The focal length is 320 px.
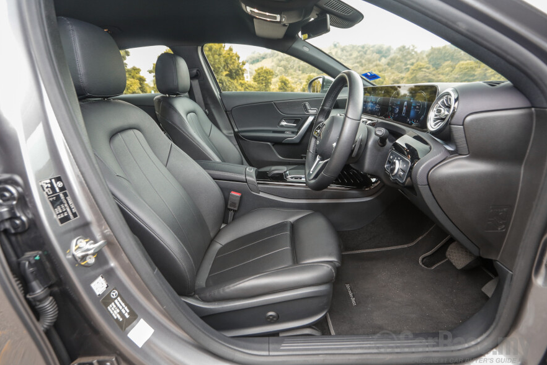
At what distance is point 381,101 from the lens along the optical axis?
168 cm

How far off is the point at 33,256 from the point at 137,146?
70 cm

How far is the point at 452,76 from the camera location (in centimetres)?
127

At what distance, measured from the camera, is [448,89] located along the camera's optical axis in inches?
39.0

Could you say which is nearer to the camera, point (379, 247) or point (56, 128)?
point (56, 128)

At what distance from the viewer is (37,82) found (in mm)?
623

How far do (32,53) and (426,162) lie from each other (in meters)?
1.05

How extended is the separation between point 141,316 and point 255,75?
254 cm

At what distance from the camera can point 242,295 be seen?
107 centimetres

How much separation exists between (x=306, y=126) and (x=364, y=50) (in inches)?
30.2

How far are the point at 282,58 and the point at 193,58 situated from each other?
2.58 ft

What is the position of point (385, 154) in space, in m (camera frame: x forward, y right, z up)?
(1.34, 0.47, 0.12)

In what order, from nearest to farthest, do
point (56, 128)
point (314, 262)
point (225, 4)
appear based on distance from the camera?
point (56, 128) < point (314, 262) < point (225, 4)

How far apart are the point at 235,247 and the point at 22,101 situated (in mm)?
942

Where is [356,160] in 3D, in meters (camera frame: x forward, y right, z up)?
(1.42, 0.37, 0.10)

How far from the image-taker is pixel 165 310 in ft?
2.54

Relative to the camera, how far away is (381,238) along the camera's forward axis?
1753mm

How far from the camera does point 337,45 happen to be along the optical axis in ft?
8.42

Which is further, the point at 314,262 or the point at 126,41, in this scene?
the point at 126,41

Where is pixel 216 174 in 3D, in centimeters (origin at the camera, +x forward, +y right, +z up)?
(176, -32, 4)

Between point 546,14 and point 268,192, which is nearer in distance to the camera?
point 546,14

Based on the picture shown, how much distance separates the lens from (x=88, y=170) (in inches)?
26.7

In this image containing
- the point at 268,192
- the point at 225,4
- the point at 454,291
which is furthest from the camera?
the point at 225,4
